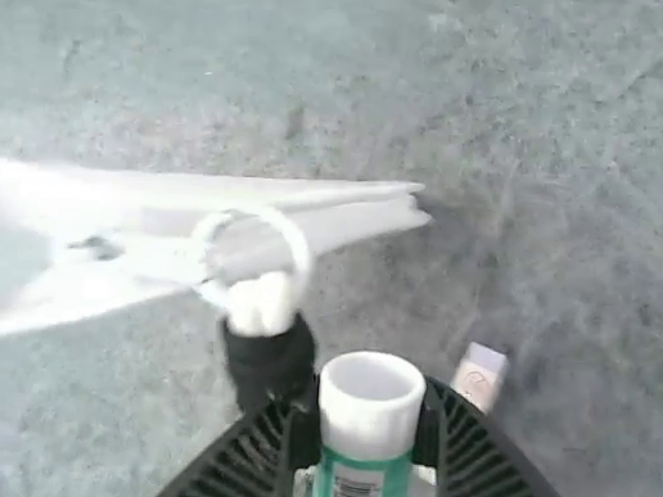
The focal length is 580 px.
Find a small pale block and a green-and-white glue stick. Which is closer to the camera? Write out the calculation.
Small pale block: at (478, 375), depth: about 24.8 cm
Green-and-white glue stick: at (360, 495), depth: about 12.1 cm
Comparison: 12.1 < 24.8
Closer: green-and-white glue stick
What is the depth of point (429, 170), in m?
0.328
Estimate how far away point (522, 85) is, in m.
0.337
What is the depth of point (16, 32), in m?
0.607
